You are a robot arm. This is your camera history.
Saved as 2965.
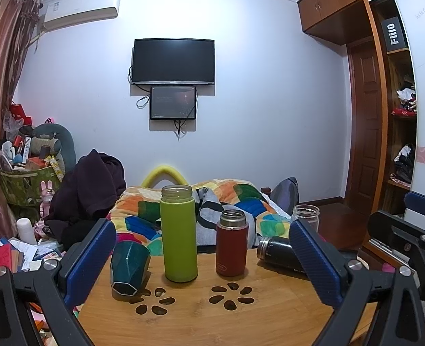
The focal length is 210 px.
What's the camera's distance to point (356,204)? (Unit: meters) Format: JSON {"answer_m": 2.137}
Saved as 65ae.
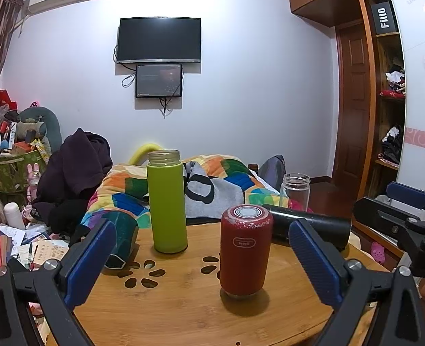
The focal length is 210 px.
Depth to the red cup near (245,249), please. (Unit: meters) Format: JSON {"answer_m": 0.215}
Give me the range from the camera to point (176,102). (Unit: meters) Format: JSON {"answer_m": 1.774}
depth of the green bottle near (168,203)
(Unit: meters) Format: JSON {"answer_m": 0.338}
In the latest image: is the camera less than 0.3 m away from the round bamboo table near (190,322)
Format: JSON {"answer": true}
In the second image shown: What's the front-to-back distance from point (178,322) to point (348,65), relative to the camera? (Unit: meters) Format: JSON {"answer_m": 1.657}
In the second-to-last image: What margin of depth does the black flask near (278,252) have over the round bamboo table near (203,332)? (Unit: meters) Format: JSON {"answer_m": 0.150}
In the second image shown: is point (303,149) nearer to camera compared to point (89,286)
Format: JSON {"answer": false}
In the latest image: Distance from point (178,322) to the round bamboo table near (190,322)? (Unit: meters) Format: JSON {"answer_m": 0.015}
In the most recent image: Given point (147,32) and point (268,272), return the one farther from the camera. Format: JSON {"answer": "point (147,32)"}
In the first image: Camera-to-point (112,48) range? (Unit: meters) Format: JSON {"answer_m": 1.540}
